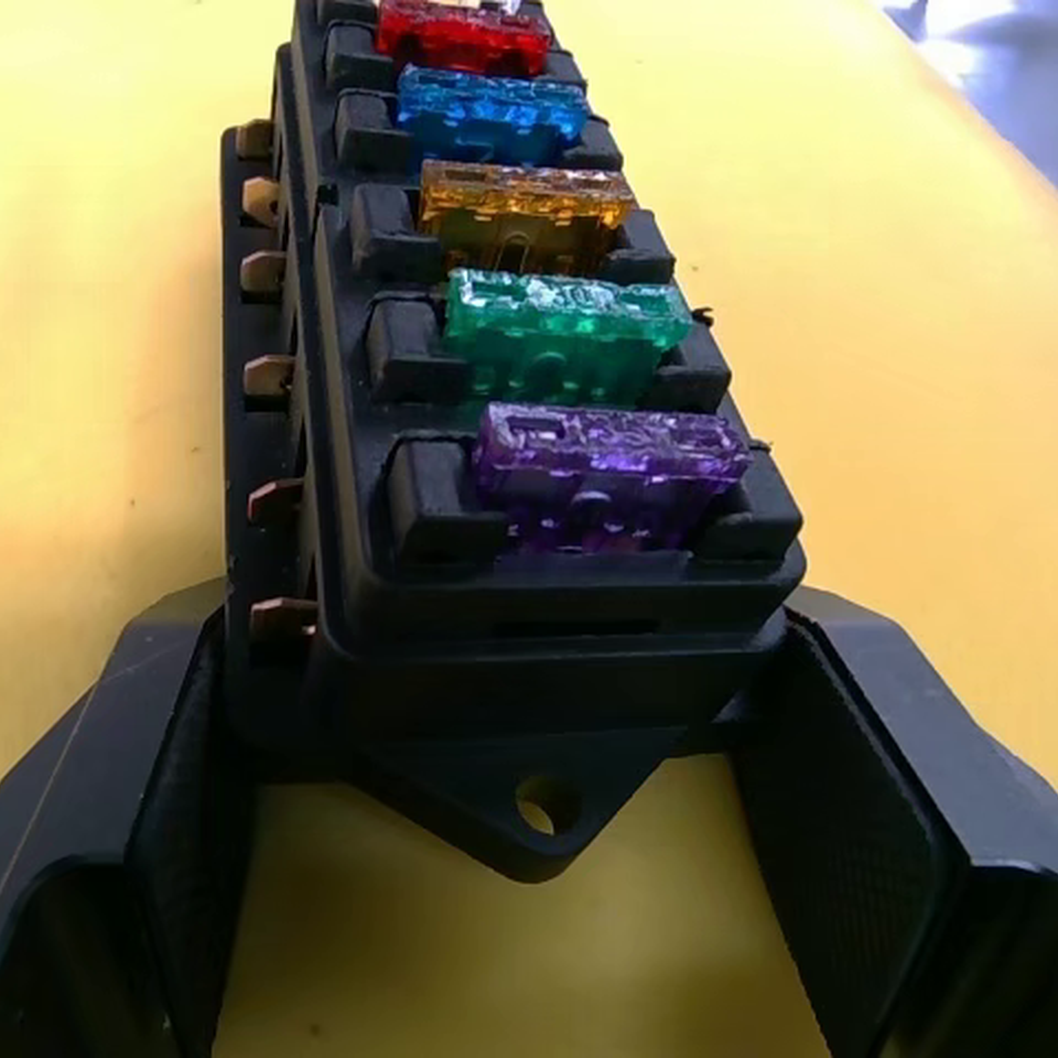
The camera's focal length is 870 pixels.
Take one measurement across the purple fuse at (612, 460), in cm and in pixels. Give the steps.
Real size ≈ 1.1 cm
Endpoints: (607, 549), (615, 411)
Apparent size = √((615 − 607)² + (549 − 411)²) = 138 px
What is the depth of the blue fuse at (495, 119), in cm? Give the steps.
Real size ≈ 2.1 cm
Endpoints: (398, 109), (580, 129)
Apparent size = √((580 − 398)² + (129 − 109)²) = 183 px
Distance = focal length × real size ÷ apparent size = 870 × 2.1 ÷ 183 = 10.0 cm
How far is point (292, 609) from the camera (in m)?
0.07
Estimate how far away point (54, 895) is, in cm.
5.6
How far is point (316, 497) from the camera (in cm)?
7.1
